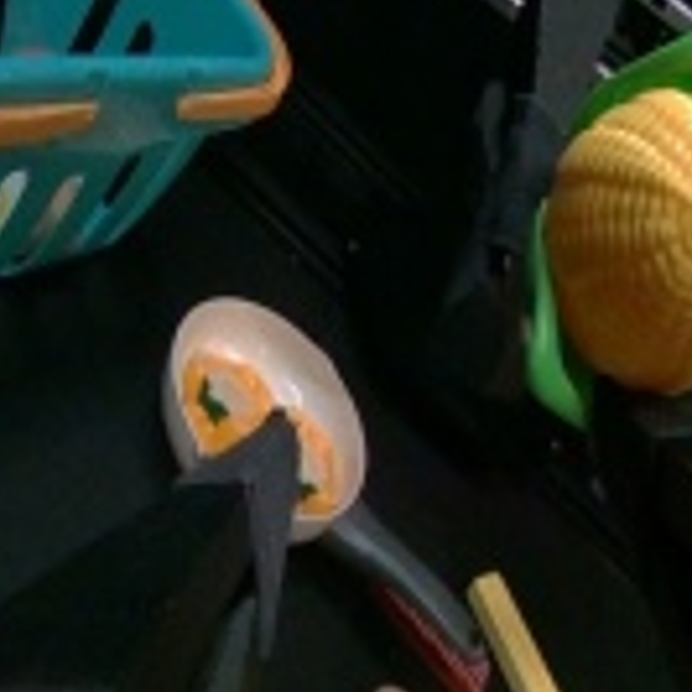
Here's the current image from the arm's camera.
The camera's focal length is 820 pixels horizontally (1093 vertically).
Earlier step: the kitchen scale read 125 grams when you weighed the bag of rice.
Query: does the small yellow block at column 517, row 658 sit closer to the lens than the spot at column 580, row 507 does
Result: yes
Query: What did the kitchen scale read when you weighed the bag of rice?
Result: The kitchen scale read 125 grams.
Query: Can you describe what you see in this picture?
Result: Your dark gripper is over a small pan holding orange and white toy food on a black surface, with a teal basket with orange trim at the upper left, a toy corn cob on the right and a light wooden-looking stick near the bottom.
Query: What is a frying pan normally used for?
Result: Cooking food on a stove
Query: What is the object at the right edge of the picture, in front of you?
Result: It is a toy ear of corn with green husk leaves.
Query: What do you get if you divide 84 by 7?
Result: Dividing 84 by 7 gives 12.
